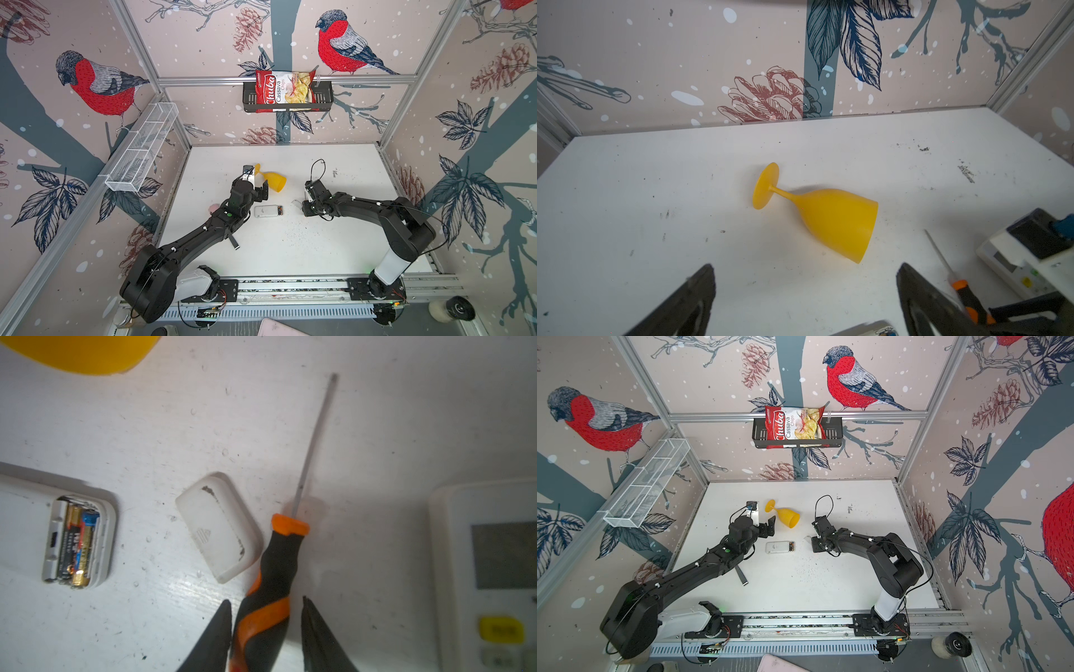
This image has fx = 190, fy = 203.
> How far across, left or right, is the orange-and-black screwdriver seen at (270,591) from the jaws? Give it in centimetres.
0.2 cm right
> What's the vertical misalignment between the gripper heading and the orange-and-black screwdriver seen at (270,591), seen in the wrist cam? Give it in centimetres.
1.3 cm up
